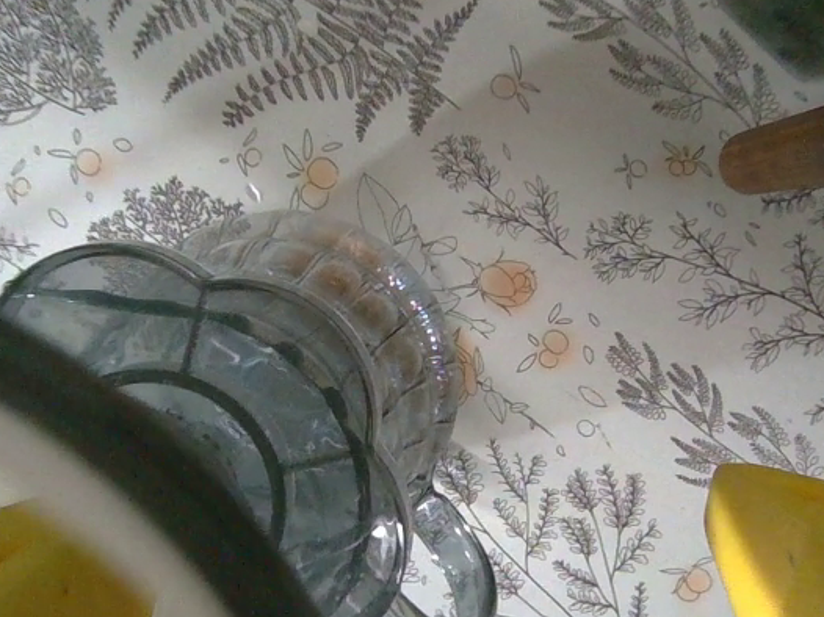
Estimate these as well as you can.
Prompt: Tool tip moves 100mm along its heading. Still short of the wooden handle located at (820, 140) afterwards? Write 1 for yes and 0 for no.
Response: 0

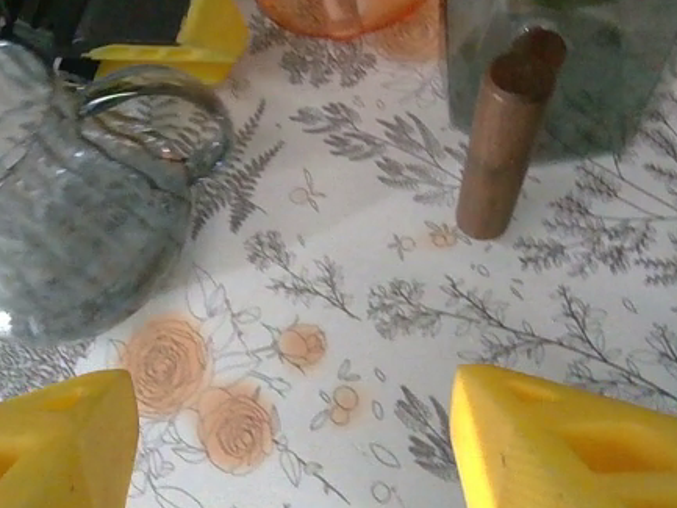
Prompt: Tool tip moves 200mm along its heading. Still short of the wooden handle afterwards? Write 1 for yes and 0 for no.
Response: 0

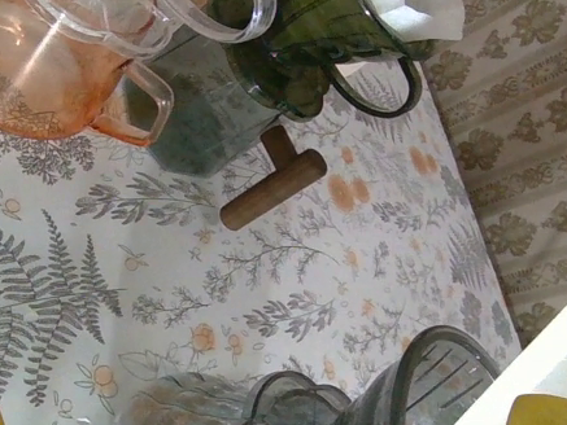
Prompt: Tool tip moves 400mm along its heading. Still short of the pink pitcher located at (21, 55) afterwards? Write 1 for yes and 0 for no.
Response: 0

